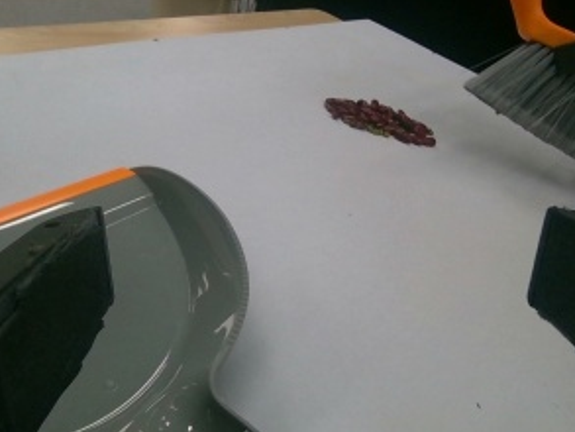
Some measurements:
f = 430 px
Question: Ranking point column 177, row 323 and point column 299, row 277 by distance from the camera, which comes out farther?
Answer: Point column 299, row 277

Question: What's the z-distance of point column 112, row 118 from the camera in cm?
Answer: 30.0 cm

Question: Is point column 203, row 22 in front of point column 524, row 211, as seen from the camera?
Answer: No

